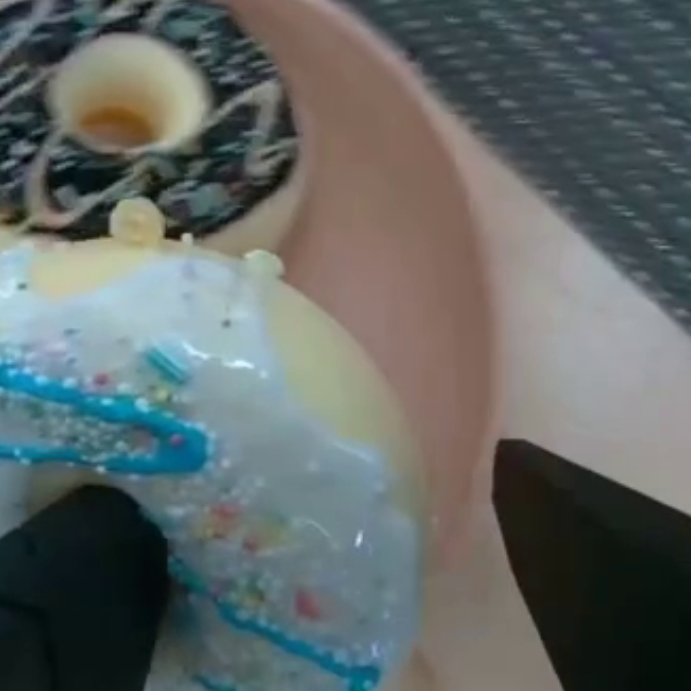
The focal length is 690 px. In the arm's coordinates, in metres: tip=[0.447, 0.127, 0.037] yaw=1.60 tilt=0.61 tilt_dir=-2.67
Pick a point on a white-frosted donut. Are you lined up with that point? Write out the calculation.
White-frosted donut: at (164, 450)
Where the gripper would land, going straight down: (338, 468)
Error right in the picture ≈ -0.014 m
Error up in the picture ≈ 0.001 m
Picture right, in the arm's axes = (cos(yaw), sin(yaw)) = (cos(1.60), sin(1.60)) = (-0.029, 1.000)
Picture up, in the arm's axes = (-sin(yaw), cos(yaw)) = (-1.000, -0.029)
Move = error right × picture right + error up × picture up = -0.014 × (-0.029, 1.000) + 0.001 × (-1.000, -0.029) = (-0.001, -0.014) m
Target = tip + move = (0.447, 0.127) + (-0.001, -0.014) = (0.446, 0.113) m
Distance to move = √((-0.001)² + (-0.014)²) = 0.014 m
Lined up (within 0.02 m)? 0.014 < 0.02, so yes
